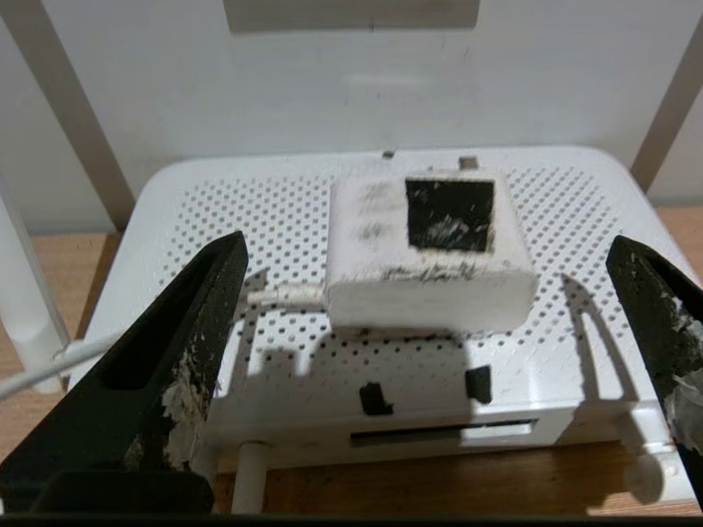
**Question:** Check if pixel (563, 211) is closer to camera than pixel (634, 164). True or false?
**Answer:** True.

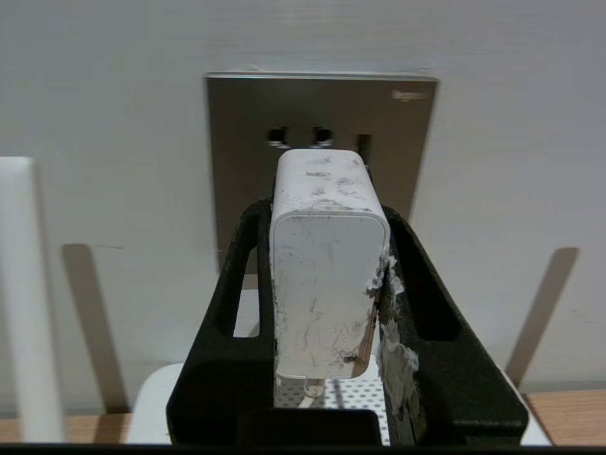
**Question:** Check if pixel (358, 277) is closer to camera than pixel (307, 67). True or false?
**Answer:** True.

